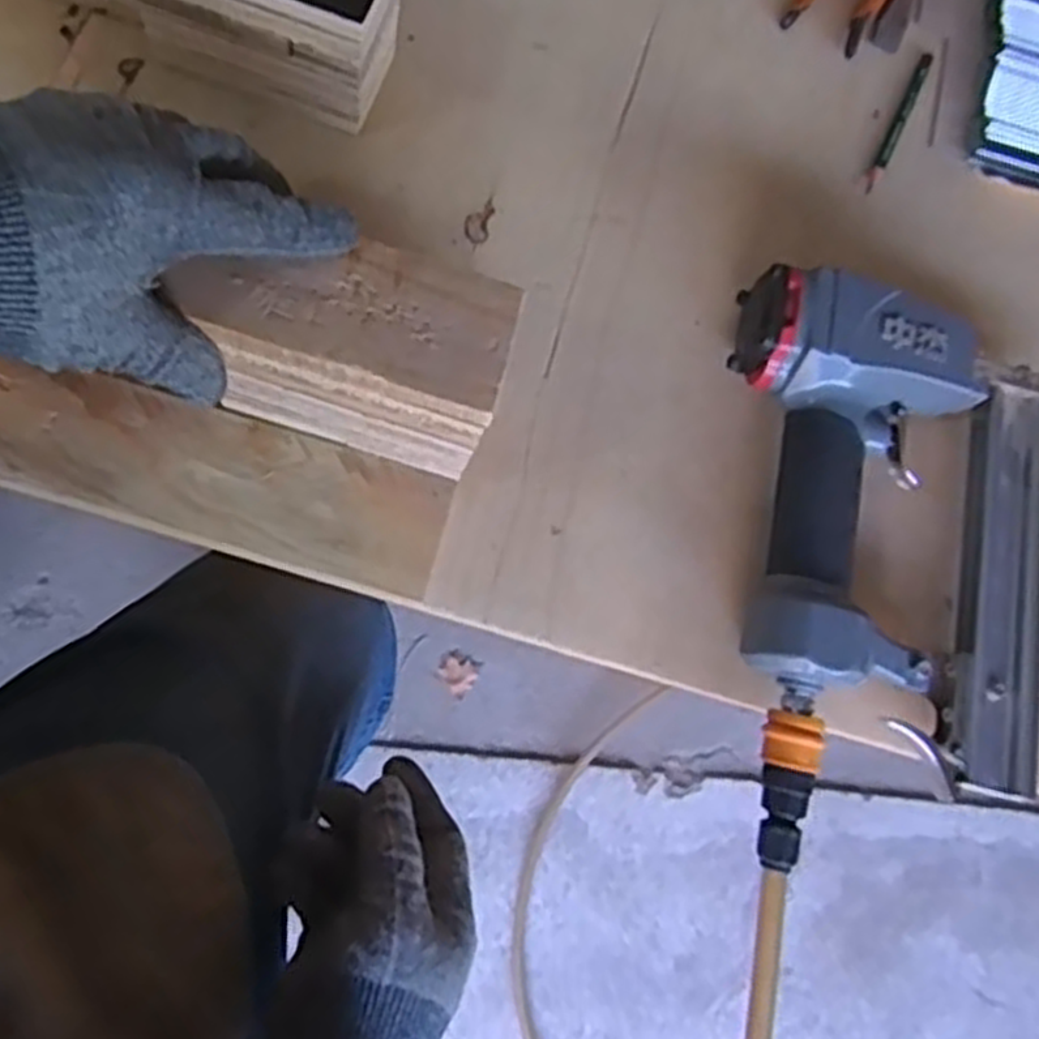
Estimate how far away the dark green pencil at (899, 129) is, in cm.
55.9
